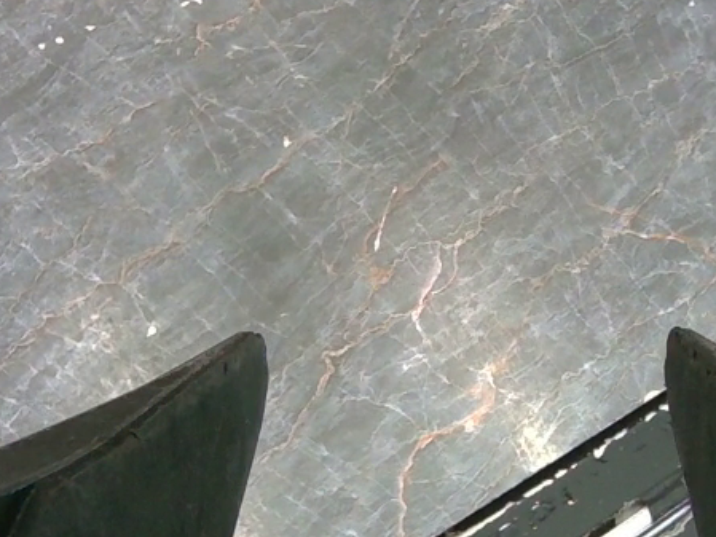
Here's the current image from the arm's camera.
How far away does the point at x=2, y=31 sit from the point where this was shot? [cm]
It's roughly 31.6 cm from the lens.
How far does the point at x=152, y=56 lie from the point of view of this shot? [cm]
I'd say 32.5 cm.
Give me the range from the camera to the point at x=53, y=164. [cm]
Estimated at 32.1 cm.
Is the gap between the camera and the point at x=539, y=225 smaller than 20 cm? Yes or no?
No.
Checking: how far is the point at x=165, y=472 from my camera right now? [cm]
I'd say 10.6 cm.
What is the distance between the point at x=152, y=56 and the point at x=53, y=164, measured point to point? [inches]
Best guess: 2.5 in.
